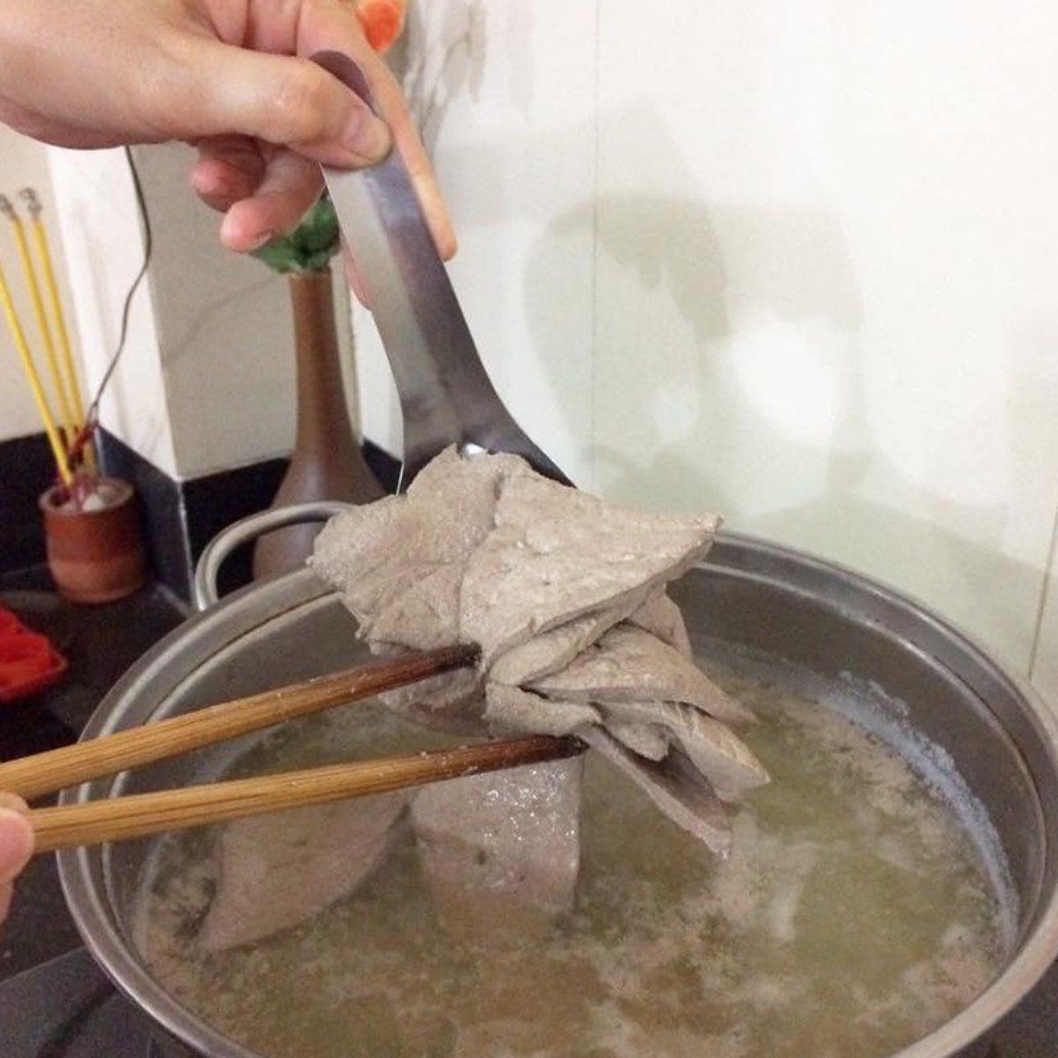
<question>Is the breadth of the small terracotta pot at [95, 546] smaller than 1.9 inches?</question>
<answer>Nope.</answer>
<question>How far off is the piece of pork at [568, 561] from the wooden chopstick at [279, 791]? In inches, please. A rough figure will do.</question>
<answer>5 inches.</answer>
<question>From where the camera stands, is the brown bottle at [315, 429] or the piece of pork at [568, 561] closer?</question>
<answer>The piece of pork.</answer>
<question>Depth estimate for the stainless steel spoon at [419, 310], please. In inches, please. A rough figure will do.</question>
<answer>26 inches.</answer>
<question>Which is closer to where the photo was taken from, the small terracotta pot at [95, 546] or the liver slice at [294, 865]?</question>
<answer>The liver slice.</answer>
